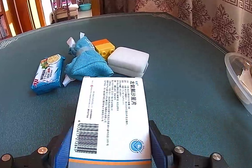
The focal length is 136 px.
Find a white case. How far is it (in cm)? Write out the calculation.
Pixel: (129, 62)
Edge pixels: (108, 56), (147, 67)
Size in pixels = sqrt((147 - 108)^2 + (67 - 56)^2) = 41 px
Actual size: about 6.4 cm
Depth = focal length * actual size / size in pixels = 136 * 6.4 / 41 = 21.2 cm
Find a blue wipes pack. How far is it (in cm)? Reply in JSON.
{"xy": [48, 74], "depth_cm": 19.8}
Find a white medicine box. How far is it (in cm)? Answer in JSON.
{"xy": [111, 122], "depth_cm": 11.0}
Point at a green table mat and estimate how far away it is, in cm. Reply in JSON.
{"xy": [177, 65], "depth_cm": 24.6}
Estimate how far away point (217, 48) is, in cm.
31.5
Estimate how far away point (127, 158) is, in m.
0.09
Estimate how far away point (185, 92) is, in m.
0.20
